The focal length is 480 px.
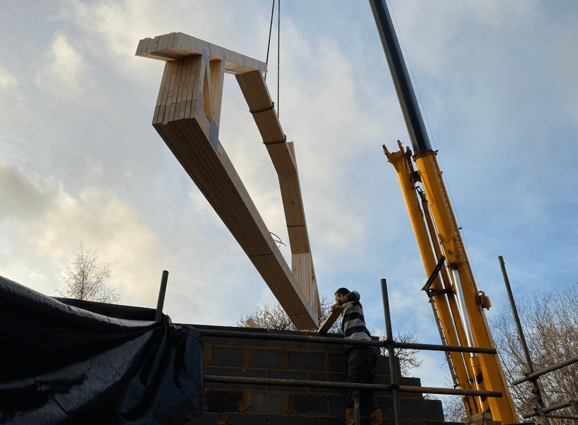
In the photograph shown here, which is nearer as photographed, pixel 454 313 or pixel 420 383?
pixel 420 383

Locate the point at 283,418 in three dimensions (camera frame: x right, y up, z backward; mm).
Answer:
(-45, -1807, -4238)

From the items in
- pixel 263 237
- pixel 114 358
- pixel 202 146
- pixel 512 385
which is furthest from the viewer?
pixel 512 385

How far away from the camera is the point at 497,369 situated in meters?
5.78

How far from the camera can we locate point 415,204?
7500 mm

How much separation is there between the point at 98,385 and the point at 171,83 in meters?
2.18

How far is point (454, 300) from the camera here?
6723mm

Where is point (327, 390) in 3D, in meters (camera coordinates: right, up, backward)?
(0.36, -1.67, -4.54)

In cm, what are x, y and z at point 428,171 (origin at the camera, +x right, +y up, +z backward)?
(212, 62, -734)

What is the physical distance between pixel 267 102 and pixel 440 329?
389cm

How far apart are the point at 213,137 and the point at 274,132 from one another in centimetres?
260

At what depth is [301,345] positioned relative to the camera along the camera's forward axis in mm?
4898

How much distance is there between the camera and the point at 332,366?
492cm

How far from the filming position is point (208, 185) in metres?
4.02

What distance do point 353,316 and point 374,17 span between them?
5995 mm

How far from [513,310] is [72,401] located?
14.0 ft

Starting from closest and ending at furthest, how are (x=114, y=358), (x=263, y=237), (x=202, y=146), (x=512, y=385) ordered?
(x=114, y=358) → (x=202, y=146) → (x=263, y=237) → (x=512, y=385)

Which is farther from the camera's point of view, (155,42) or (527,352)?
(527,352)

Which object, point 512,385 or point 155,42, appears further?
point 512,385

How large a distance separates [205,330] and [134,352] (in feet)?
3.89

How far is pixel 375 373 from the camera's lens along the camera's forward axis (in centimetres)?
490

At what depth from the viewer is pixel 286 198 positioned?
675cm

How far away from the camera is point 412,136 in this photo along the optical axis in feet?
25.4
